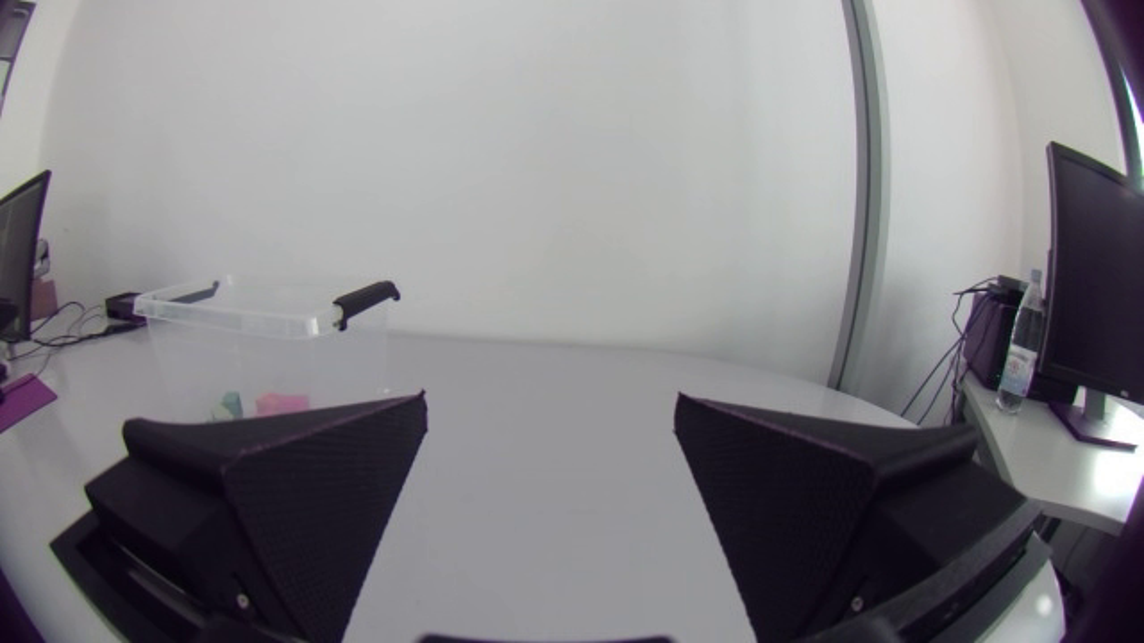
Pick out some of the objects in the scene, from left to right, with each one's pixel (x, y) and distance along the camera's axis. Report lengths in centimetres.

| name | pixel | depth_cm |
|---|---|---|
| clear plastic storage box | [229, 347] | 25.0 |
| pink object | [269, 404] | 27.0 |

